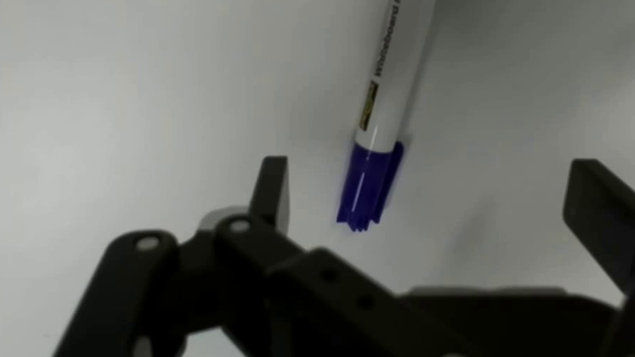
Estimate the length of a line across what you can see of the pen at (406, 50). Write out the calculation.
Physical size ≈ 1.7 cm
Endpoints: (380, 44), (424, 54)
Apparent size = √((424 - 380)² + (54 - 44)²) = 45 px
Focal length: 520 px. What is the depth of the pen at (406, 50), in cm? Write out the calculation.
Depth = focal length × physical size / apparent size = 520 × 1.7 / 45 = 19.6 cm
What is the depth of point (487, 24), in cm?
19.6
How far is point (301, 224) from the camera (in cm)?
23.1
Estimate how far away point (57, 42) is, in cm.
20.0
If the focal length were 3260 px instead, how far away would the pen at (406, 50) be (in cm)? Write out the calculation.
Depth = focal length × physical size / apparent size = 3260 × 1.7 / 45 = 123.2 cm
